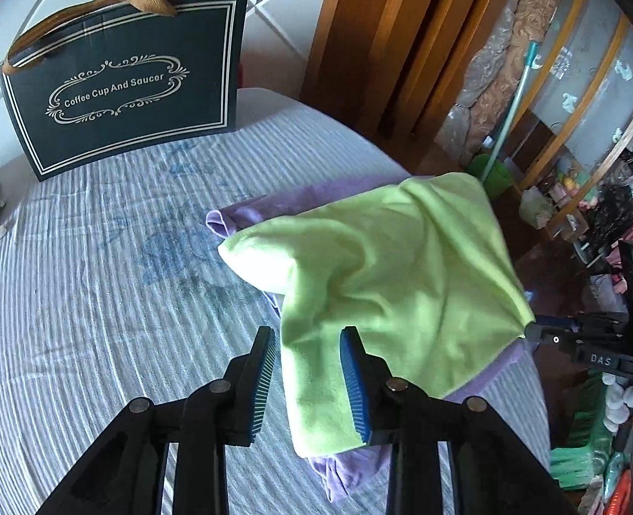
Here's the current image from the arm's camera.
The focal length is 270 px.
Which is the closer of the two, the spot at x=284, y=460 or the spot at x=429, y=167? spot at x=284, y=460
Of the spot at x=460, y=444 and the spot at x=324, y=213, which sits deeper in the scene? spot at x=324, y=213
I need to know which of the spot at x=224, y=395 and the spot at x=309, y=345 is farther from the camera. spot at x=309, y=345
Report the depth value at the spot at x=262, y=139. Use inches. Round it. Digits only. 12
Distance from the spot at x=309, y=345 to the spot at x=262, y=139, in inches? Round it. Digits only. 10
